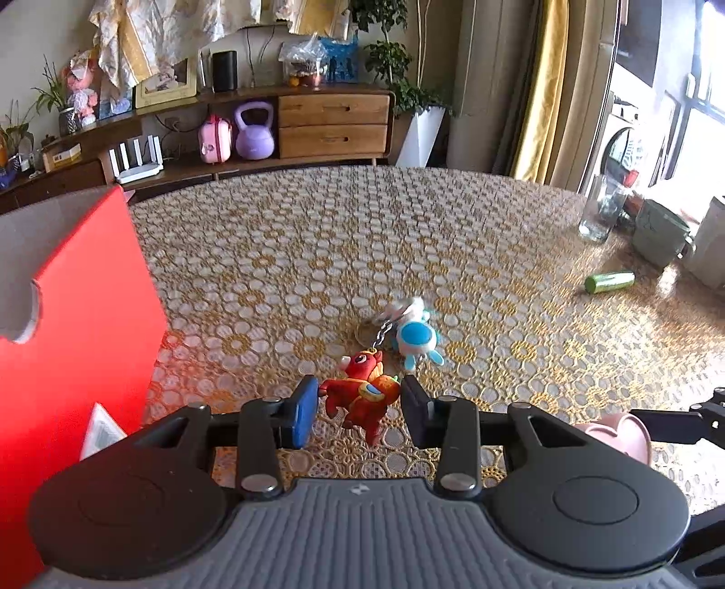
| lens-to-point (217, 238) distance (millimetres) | 304 |
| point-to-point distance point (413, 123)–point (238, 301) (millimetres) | 1505 |
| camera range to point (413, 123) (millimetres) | 1440 |
